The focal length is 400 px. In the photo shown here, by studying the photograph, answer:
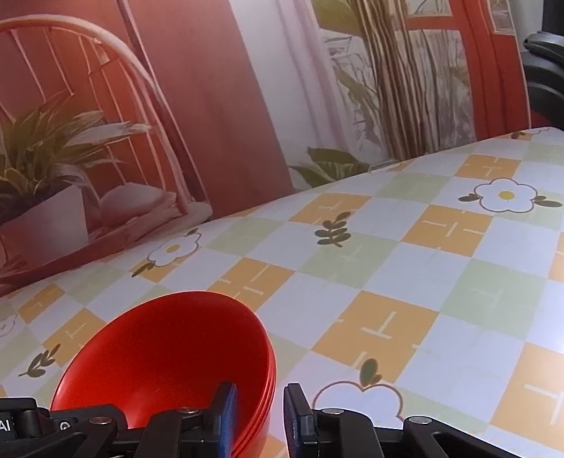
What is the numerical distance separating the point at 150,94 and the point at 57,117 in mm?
119

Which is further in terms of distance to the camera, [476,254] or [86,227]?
[86,227]

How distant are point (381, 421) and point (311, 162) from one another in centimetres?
40.5

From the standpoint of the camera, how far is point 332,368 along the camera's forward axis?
218mm

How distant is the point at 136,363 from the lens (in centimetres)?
18.4

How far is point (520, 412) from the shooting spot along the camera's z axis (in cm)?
16.0

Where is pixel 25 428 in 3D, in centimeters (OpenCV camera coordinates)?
(-8.8, 6.4, 10.3)

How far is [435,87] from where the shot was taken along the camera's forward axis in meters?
0.511

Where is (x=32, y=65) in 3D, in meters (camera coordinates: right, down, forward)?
(-0.284, -0.207, 0.380)

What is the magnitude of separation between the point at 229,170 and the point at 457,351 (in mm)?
394

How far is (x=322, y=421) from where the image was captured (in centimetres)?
9.4

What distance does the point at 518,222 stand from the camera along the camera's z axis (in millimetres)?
276

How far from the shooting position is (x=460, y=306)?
0.228 meters

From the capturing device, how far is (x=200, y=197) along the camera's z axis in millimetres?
538

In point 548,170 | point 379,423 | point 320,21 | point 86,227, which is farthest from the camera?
point 86,227

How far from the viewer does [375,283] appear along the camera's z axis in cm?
26.6

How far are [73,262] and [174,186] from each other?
0.183 metres

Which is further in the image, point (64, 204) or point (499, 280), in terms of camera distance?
point (64, 204)

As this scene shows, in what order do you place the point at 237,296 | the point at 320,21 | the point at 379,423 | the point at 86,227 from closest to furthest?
the point at 379,423, the point at 237,296, the point at 320,21, the point at 86,227

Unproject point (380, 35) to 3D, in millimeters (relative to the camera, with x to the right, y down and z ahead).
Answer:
(128, -257, 472)

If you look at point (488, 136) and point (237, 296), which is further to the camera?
point (488, 136)

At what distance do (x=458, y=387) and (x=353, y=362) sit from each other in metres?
0.063

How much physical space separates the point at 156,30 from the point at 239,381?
0.408m
